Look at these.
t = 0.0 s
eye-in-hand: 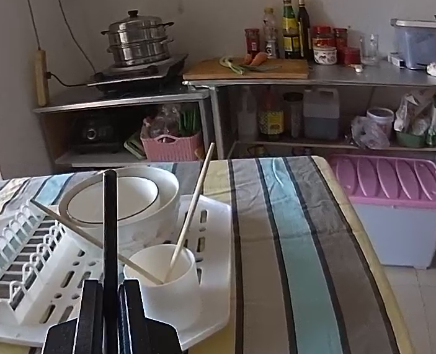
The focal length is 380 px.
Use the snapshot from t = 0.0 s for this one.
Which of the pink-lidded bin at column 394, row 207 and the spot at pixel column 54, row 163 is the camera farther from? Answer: the spot at pixel column 54, row 163
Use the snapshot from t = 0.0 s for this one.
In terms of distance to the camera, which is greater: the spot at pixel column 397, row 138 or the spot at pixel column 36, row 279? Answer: the spot at pixel column 397, row 138
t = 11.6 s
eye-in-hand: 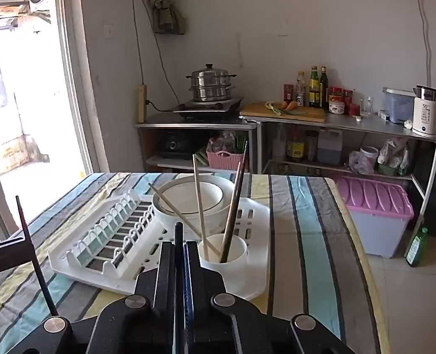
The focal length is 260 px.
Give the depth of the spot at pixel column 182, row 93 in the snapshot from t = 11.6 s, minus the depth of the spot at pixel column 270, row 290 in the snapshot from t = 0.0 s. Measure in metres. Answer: 1.39 meters
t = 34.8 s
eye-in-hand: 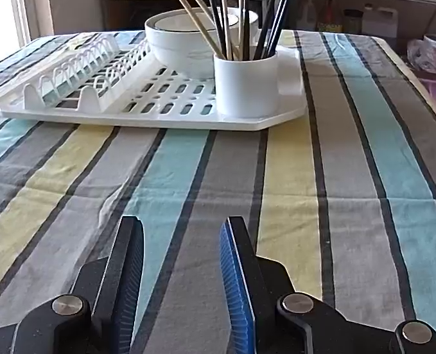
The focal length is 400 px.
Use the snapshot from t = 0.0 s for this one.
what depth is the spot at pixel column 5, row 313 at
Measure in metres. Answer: ~0.33 meters
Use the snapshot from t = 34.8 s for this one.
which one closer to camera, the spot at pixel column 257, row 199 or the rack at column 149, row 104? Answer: the spot at pixel column 257, row 199
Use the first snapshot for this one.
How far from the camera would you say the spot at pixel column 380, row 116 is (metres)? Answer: ~1.49 meters
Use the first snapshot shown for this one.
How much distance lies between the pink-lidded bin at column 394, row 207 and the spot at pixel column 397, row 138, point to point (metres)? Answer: ~0.36 meters
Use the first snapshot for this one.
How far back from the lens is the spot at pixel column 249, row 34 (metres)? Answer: ~1.55 meters
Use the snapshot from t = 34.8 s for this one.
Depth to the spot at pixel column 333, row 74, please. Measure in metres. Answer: ~0.52 meters
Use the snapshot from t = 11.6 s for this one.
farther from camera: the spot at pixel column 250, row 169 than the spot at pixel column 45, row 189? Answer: no
